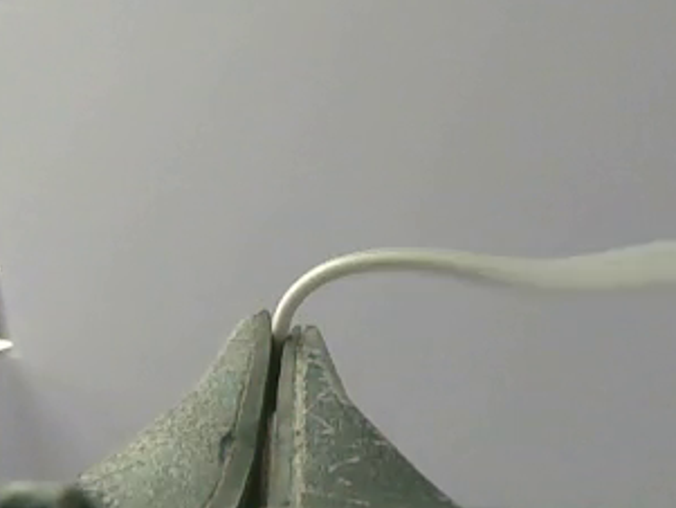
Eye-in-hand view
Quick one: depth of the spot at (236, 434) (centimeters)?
9.4cm
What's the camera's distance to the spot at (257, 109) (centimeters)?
69.8cm
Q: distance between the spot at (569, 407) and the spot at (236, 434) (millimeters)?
597mm
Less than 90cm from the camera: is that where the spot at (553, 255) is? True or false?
True
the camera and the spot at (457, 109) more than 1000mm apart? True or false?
False
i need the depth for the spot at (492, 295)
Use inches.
26.0in
